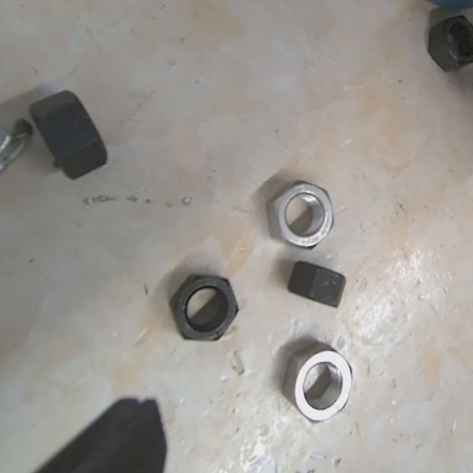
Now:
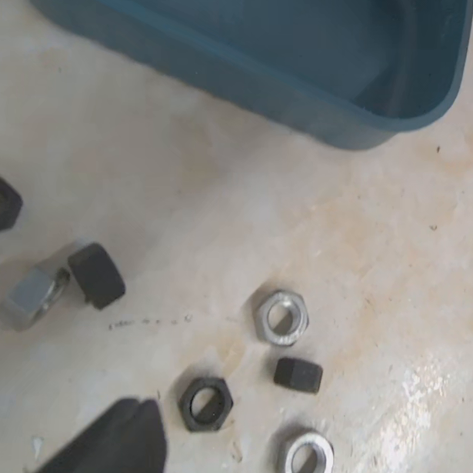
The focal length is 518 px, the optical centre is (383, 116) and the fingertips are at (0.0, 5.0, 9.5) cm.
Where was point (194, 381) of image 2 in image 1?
[191, 278]
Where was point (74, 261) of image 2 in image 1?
[39, 112]
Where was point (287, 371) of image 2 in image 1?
[306, 279]
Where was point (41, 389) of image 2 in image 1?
out of view
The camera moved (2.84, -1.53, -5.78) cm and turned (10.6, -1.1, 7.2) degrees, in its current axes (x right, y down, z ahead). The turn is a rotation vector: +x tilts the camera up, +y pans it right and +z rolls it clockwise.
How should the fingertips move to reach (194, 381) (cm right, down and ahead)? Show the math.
Match in image 1: (191, 278)
Lens distortion: small, but non-square pixels can throw off triangulation
Estimated depth ≈ 23.0 cm
Right of the camera ≈ -8.4 cm
Down from the camera ≈ 11.0 cm
From the fingertips = (right, down, depth) − fingertips = (-8.4, 11.0, 23.0) − (0.0, 5.0, 9.5) = (-8.4, 6.0, 13.5) cm
Between the fingers? no
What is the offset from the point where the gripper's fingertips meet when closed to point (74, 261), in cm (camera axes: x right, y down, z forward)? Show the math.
Match in image 1: (39, 112)
Lens distortion: small
Corrected for the turn = (39, 112) rotated by (-10.6, 1.1, -7.2) degrees = (54, 251)
Disparity in x = 54 − 74 = -20 px
Pixels from centre = 54 − 383 = -329 px
Depth = (focal length × move right − pixels from centre × move ahead) / disparity = (518 × 2.84 − (-329) × (-5.78)) / (-20) = (1471.12 − 1901.62) / (-20) = -430.5 / (-20) = 21.5 cm
Right of the camera ≈ -12.9 cm
Down from the camera ≈ 5.6 cm
From the fingertips = (right, down, depth) − fingertips = (-12.9, 5.6, 21.5) − (0.0, 5.0, 9.5) = (-12.9, 0.6, 12.0) cm
Between the fingers? no
